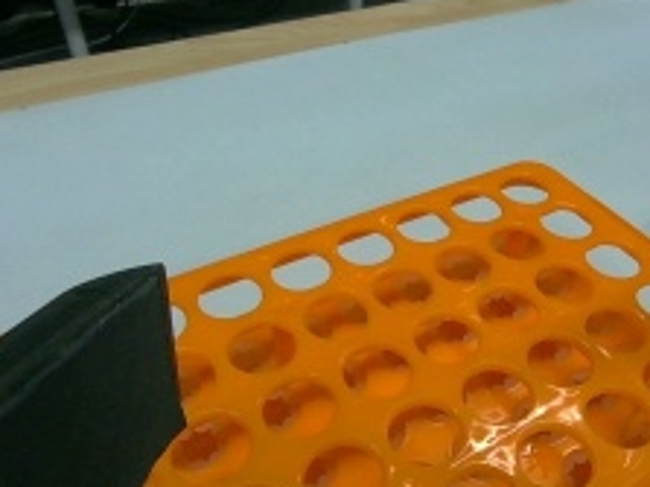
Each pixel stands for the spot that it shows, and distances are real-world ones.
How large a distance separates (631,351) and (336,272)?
89 millimetres

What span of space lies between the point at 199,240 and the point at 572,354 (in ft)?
0.563

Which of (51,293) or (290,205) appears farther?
(290,205)

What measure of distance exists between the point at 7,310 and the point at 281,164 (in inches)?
5.41

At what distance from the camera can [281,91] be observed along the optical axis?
0.386 meters

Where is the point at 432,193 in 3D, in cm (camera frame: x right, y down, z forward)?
(3.9, -1.8, 22.4)

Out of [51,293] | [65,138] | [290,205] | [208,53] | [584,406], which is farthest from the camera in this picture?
[208,53]

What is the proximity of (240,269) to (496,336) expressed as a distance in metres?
0.079

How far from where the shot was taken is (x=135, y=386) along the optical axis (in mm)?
78

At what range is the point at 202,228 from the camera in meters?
0.291

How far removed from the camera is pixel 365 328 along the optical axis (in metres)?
0.177

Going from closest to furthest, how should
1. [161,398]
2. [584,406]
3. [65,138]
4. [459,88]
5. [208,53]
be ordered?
[161,398], [584,406], [65,138], [459,88], [208,53]

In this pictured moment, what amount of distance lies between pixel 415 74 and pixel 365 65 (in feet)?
0.109

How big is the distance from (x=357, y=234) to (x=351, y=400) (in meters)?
0.067

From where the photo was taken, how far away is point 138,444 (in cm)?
7.8

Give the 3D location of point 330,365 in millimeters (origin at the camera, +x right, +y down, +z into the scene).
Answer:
(2, 32, 167)

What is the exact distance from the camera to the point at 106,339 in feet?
0.239

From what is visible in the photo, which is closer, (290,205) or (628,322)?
(628,322)

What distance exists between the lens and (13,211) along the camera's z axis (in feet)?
0.995

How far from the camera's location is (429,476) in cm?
14.1

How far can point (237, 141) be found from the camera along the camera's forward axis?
13.59 inches

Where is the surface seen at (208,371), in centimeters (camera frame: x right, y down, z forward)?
(-3.0, 3.4, 17.1)
